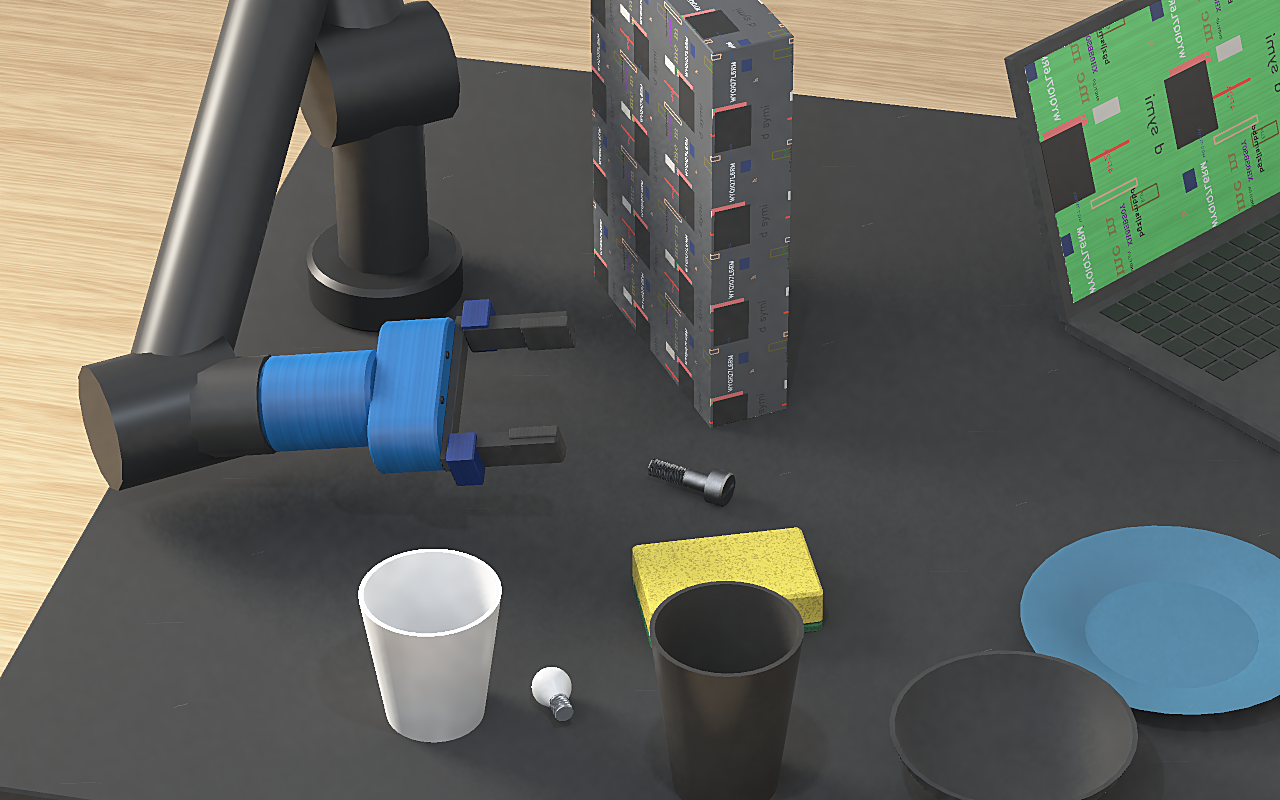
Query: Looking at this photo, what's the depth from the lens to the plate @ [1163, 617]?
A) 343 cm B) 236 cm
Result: B) 236 cm
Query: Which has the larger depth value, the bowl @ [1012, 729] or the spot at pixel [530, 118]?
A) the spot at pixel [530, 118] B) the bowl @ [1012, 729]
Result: A) the spot at pixel [530, 118]
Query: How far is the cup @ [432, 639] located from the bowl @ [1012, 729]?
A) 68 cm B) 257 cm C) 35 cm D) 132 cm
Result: C) 35 cm
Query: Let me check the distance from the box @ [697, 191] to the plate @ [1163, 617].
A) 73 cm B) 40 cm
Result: B) 40 cm
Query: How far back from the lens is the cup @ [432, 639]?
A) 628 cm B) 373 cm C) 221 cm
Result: C) 221 cm
